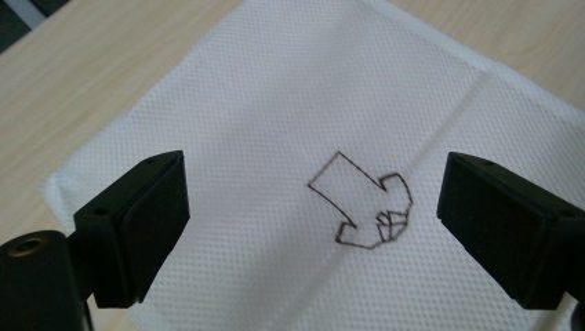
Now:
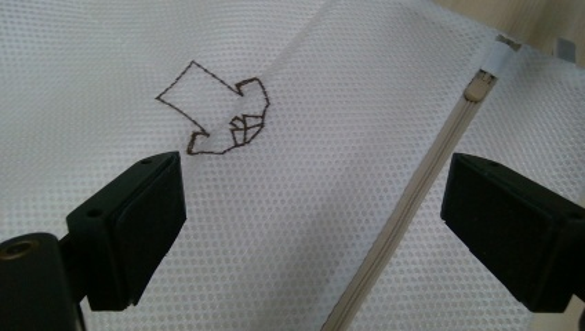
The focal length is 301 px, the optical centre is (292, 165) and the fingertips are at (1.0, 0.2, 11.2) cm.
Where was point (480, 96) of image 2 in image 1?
out of view
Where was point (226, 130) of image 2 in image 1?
[373, 225]
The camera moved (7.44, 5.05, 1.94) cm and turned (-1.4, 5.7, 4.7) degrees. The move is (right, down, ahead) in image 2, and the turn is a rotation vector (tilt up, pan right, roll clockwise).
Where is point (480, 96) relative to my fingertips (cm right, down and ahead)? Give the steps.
Same point in image 1: out of view, so can't triangulate
Depth: about 19.0 cm
Right of the camera: about 12.0 cm
Down from the camera: about -4.5 cm
Offset = (right, down, depth) - fingertips = (12.0, -4.5, 19.0) - (1.0, 0.2, 11.2) = (11.0, -4.7, 7.8) cm
Between the fingers? no
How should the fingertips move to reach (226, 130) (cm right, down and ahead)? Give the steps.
Same point in image 1: (373, 225)
Lens distortion: small
Without the rotation = (373, 225) rotated by (1.4, -5.7, -4.7) degrees = (346, 211)
Shift in x = 346 - 226 = 120 px
Pixels from centre = 346 - 292 = 54 px
Depth = (focal length * move right - pixels from centre * move ahead) / shift = (301 * 7.44 - 54 * 1.94) / 120 = (2239.44 - 104.76) / 120 = 2134.68 / 120 = 17.8 cm
Right of the camera = (x - centre x) * depth / focal length = (226 - 292) * 17.8 / 301 = -3.9 cm
Down from the camera = (y - centre y) * depth / focal length = (130 - 165) * 17.8 / 301 = -2.1 cm
Offset = (right, down, depth) - fingertips = (-3.9, -2.1, 17.8) - (1.0, 0.2, 11.2) = (-4.9, -2.3, 6.6) cm
Between the fingers? no
